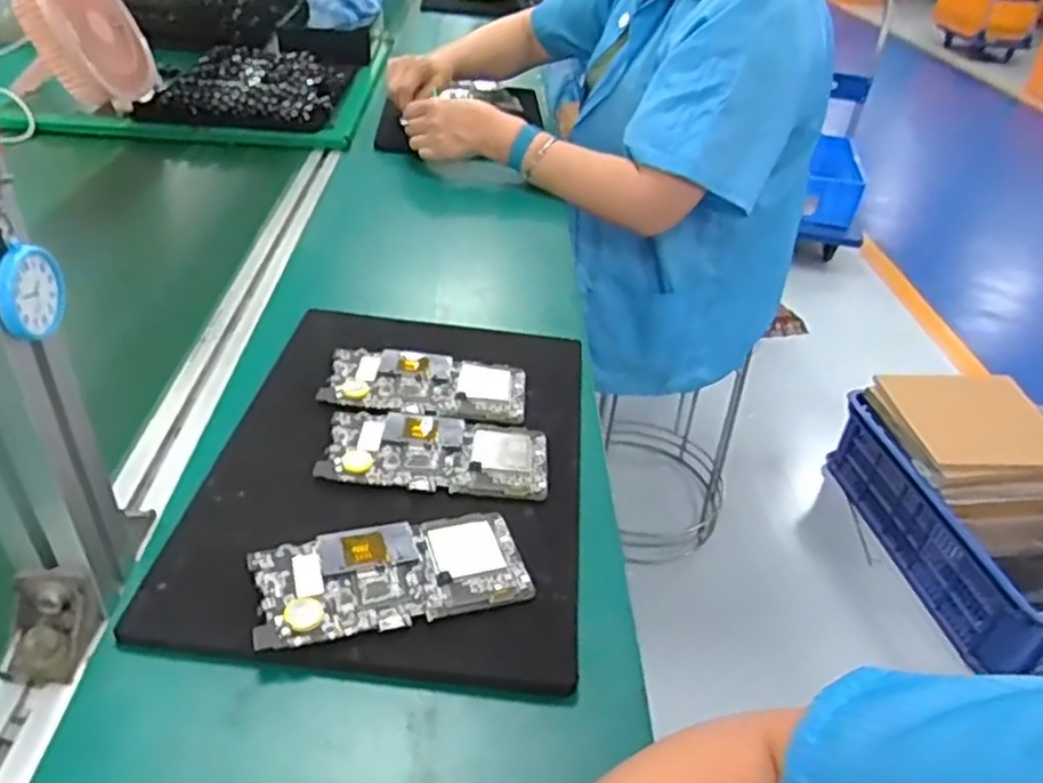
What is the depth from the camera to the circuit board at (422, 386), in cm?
60.4
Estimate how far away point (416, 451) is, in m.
0.54
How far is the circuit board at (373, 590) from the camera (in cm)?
45.3
